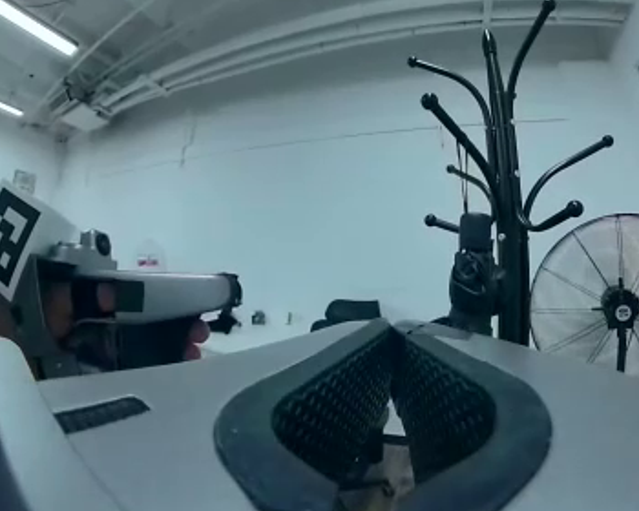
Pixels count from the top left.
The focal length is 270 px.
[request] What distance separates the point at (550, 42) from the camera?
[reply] 3.7 feet
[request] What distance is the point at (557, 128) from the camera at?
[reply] 3.8 feet
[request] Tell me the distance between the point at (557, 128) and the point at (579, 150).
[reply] 0.7 feet
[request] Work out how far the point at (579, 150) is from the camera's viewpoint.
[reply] 3.6 feet
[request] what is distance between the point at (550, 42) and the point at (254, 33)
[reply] 7.2 feet
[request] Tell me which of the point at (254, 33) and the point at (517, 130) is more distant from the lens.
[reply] The point at (254, 33)
